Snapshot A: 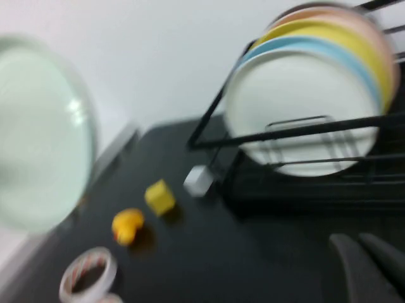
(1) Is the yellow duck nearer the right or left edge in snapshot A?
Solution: left
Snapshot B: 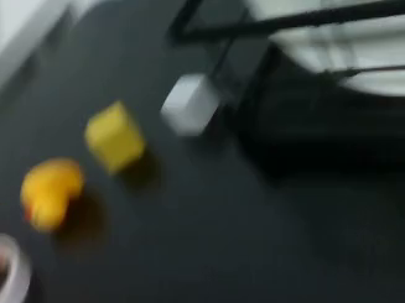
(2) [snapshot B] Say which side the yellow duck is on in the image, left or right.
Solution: left
